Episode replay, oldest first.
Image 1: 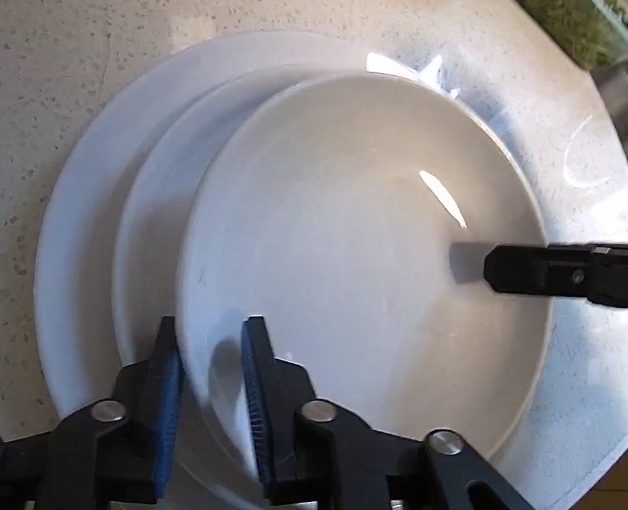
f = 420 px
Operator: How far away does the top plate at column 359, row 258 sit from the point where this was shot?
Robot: Roughly 16.7cm.
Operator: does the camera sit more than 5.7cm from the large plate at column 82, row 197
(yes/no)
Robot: Yes
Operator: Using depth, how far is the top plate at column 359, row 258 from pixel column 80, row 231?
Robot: 10.8cm
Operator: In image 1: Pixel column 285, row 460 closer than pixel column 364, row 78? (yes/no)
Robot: Yes
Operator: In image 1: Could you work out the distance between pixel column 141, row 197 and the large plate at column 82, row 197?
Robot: roughly 2.6cm
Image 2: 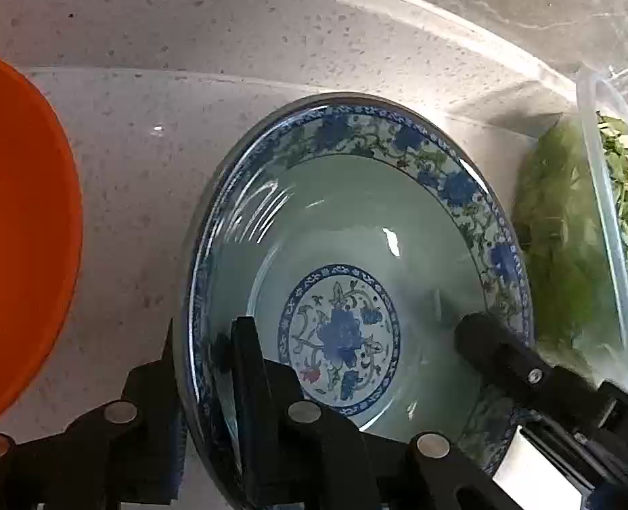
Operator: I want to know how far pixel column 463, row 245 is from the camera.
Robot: It's roughly 18.2cm from the lens.
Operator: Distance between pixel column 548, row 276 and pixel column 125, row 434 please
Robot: Around 30.3cm, point to point.
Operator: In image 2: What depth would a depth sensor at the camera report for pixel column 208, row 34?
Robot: It's 16.3cm away.
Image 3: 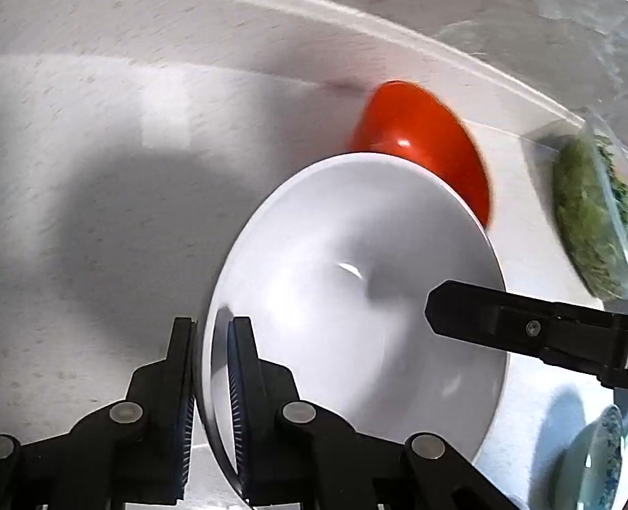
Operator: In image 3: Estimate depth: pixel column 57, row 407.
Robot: About 14.9cm from the camera.
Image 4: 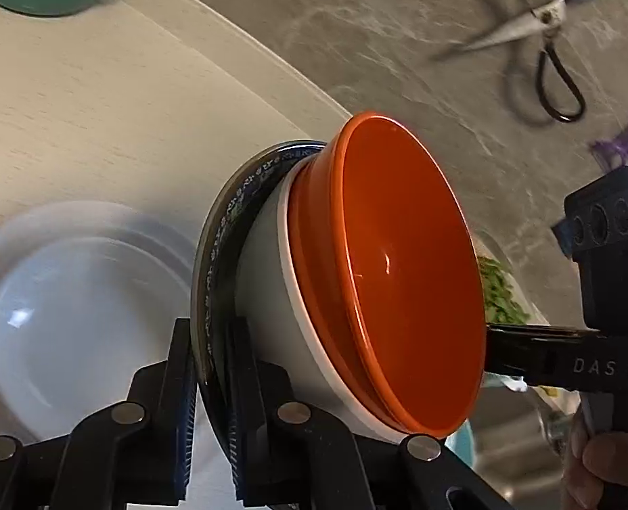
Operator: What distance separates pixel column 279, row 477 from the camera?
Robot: The camera is 7.0cm from pixel column 279, row 477.
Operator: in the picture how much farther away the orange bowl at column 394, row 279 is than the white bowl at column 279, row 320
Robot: 7.8cm farther.
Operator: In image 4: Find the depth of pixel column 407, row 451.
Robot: It's 7.3cm away.
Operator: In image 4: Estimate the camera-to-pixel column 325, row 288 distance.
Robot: Estimated at 10.4cm.
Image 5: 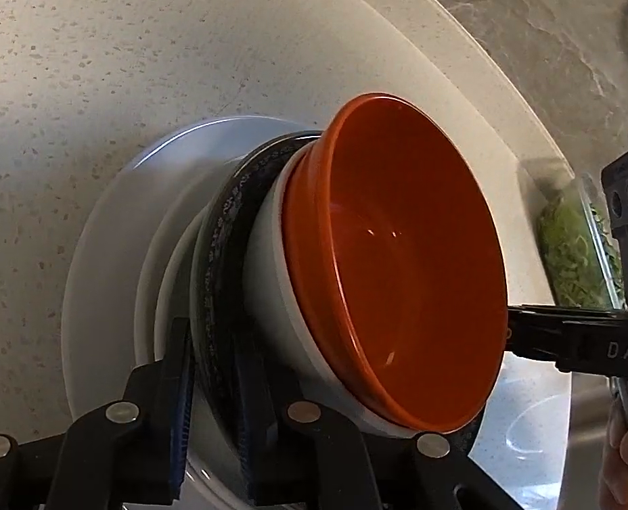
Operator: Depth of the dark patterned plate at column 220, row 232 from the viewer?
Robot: 11.9cm from the camera.
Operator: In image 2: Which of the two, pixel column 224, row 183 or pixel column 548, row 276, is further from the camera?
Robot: That would be pixel column 548, row 276.
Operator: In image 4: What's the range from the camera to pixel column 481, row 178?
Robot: That's 70.4cm.
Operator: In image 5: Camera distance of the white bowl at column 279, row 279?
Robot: Somewhere near 10.7cm.
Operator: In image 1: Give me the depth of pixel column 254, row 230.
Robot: Looks like 14.0cm.
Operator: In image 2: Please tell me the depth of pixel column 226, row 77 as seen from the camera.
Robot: Depth: 19.5cm.
